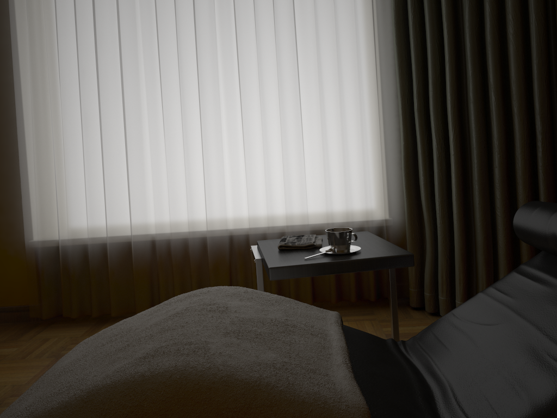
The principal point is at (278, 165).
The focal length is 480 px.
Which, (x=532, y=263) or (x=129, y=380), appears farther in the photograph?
(x=532, y=263)

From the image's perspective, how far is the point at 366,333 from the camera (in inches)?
54.3

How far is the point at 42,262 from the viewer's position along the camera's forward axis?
270cm

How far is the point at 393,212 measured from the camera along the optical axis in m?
2.66

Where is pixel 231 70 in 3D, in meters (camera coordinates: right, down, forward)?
(-0.26, -0.53, 2.67)

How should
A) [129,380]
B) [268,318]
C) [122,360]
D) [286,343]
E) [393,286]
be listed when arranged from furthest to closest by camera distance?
1. [393,286]
2. [268,318]
3. [286,343]
4. [122,360]
5. [129,380]

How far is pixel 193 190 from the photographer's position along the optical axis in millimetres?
2689

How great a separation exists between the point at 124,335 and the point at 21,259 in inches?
78.1

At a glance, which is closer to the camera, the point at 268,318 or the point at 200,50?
the point at 268,318

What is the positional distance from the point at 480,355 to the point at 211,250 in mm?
1760

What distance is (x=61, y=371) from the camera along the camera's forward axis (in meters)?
1.13

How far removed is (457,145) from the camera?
230 centimetres

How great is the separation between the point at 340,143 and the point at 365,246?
0.96m

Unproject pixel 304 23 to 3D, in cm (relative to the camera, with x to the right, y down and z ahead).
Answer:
(15, -79, 266)

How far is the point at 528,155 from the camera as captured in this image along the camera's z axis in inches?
83.4

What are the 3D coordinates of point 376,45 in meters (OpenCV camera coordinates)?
(0.53, -0.66, 2.62)

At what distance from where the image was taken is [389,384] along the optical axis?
108cm

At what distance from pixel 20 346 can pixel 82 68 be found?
150cm

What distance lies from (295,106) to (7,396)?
186cm

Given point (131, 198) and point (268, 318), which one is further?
point (131, 198)

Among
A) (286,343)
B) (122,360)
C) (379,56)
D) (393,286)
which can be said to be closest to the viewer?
(122,360)

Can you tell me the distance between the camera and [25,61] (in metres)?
2.71

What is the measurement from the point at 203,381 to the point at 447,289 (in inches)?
71.9
